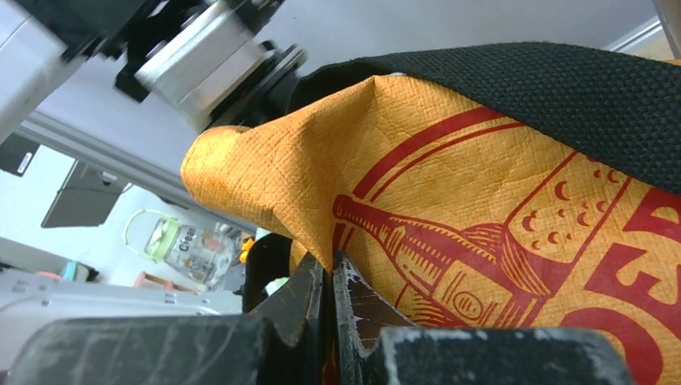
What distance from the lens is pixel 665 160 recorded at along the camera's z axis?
0.412ft

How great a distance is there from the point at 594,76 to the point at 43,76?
0.286m

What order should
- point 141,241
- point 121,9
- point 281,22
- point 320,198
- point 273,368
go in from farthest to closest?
1. point 141,241
2. point 281,22
3. point 121,9
4. point 320,198
5. point 273,368

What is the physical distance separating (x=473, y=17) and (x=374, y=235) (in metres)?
0.348

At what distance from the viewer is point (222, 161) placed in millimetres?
130

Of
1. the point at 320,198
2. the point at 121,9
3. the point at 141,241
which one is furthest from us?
the point at 141,241

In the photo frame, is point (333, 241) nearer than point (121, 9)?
Yes

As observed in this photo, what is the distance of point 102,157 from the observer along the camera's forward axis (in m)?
0.600

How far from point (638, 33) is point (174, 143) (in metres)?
0.580

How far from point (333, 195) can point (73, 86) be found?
1.702 feet

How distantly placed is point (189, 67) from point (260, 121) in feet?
0.194

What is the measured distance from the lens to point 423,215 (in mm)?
145

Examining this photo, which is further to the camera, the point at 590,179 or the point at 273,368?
the point at 590,179

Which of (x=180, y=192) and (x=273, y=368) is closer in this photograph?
(x=273, y=368)

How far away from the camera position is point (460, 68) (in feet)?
0.468

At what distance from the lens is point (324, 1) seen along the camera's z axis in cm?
40.7

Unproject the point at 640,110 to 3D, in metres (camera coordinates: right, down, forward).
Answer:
(0.094, -0.026, 0.127)

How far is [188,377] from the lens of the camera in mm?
30

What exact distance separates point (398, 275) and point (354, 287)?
0.137ft

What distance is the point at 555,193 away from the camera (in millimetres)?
141

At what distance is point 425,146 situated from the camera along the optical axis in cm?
14.3

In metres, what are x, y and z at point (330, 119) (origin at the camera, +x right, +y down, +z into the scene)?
(-0.003, -0.024, 0.133)

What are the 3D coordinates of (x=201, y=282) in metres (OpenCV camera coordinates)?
(-0.307, 0.198, 0.885)
